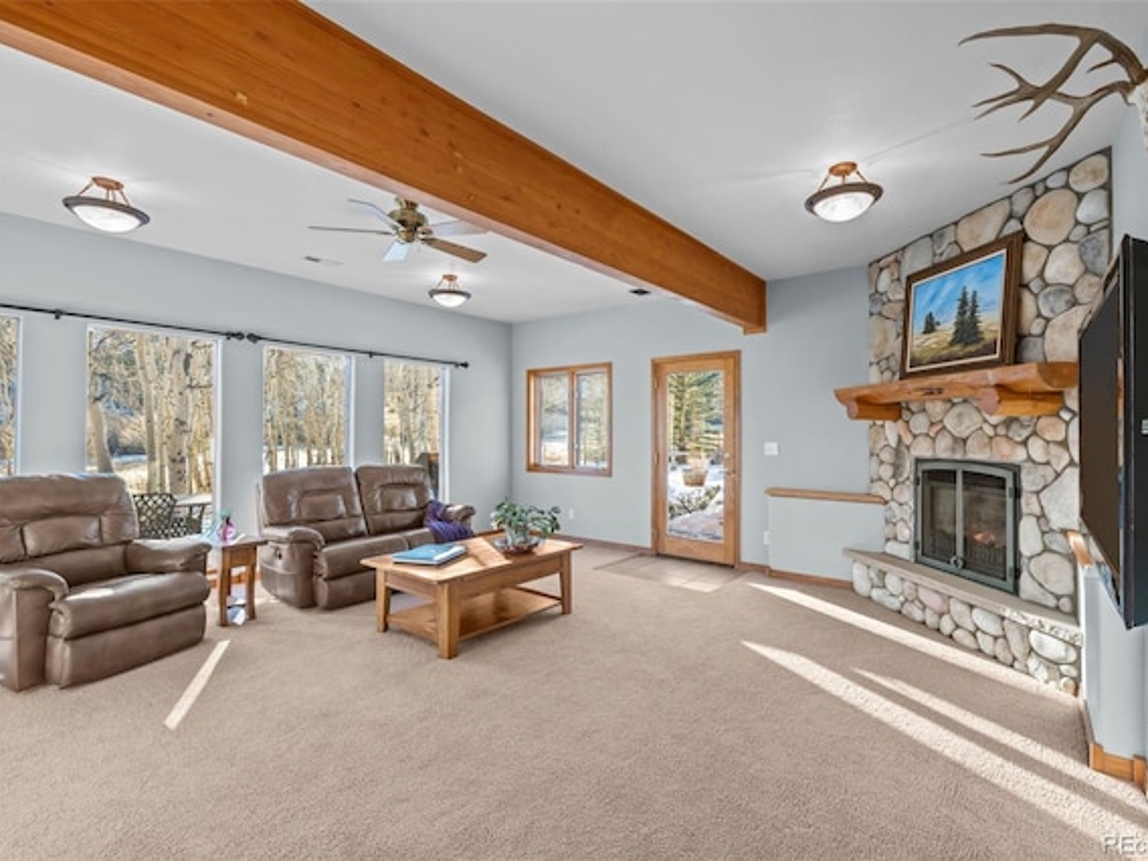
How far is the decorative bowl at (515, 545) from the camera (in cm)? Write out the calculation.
Opposite edges: (492, 540), (542, 542)
True span ≈ 34.1 cm
Span in pixels = √((542 - 492)² + (542 - 540)²) = 50 px
Focal length ≈ 600 px
Distance = focal length · true span / span in pixels = 600 · 34.1 / 50 = 409.2 cm
